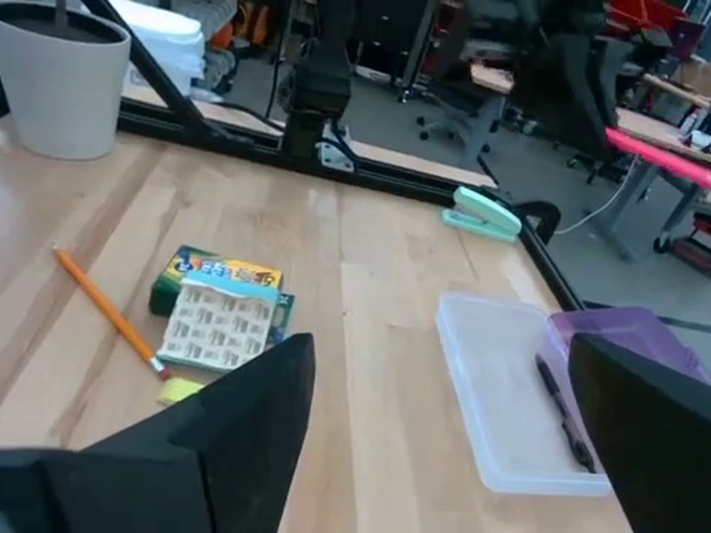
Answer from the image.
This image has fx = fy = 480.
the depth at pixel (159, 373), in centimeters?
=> 37 centimeters.
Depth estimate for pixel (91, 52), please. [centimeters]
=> Maybe 51 centimeters.
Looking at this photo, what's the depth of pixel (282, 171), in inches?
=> 28 inches.
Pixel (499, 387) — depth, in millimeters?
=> Approximately 456 millimeters.
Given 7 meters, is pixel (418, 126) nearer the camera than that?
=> yep
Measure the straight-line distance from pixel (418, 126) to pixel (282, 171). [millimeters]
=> I get 3174 millimeters.
